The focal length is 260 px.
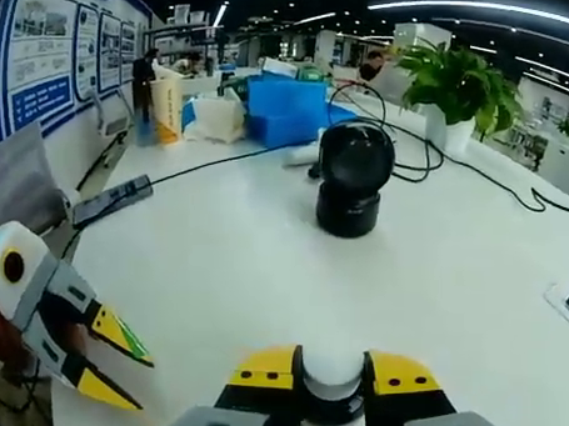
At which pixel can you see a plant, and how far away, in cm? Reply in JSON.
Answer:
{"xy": [462, 83], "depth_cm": 47.1}

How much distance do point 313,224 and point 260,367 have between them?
10.67 inches

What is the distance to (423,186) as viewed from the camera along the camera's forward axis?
1.450ft

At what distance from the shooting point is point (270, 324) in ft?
0.730

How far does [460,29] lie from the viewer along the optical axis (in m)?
3.368

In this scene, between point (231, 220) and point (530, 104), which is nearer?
point (231, 220)

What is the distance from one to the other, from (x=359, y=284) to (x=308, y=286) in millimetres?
53

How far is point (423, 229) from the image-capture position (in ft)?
1.095

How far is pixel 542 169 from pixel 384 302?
3001mm

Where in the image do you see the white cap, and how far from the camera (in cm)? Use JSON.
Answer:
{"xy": [333, 371], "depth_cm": 8.3}

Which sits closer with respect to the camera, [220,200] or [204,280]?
[204,280]

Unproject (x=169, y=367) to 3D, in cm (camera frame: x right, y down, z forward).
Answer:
(-10.6, 12.7, 18.3)

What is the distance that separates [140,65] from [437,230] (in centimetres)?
72.6

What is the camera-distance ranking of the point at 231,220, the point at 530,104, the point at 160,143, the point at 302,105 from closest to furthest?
the point at 231,220
the point at 302,105
the point at 160,143
the point at 530,104

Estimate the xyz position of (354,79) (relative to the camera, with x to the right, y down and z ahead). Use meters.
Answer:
(0.302, -0.640, 1.110)

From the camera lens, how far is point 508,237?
1.011 ft

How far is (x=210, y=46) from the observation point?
4.186 metres

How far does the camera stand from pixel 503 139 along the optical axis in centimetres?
297.5

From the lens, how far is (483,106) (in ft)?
1.512
